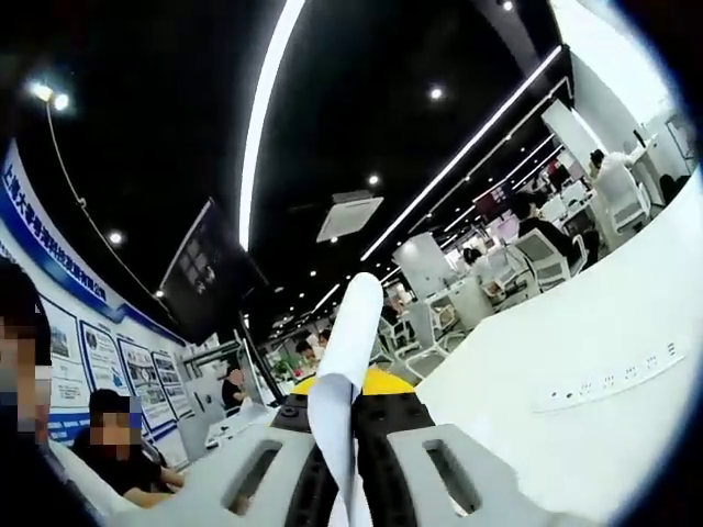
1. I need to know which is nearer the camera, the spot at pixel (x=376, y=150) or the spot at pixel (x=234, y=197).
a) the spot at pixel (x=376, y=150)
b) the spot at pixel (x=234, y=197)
b)
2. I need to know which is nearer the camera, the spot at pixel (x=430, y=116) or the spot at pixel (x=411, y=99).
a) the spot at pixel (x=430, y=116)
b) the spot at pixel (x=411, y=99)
b)
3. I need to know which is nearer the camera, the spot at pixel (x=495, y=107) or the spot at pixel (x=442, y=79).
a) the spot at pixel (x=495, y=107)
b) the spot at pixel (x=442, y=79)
b)
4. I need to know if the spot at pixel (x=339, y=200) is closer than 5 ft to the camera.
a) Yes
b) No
b)
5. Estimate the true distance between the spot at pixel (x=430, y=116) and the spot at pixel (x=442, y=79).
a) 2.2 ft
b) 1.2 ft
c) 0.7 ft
a)
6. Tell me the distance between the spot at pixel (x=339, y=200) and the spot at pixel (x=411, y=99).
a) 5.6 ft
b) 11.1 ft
a)
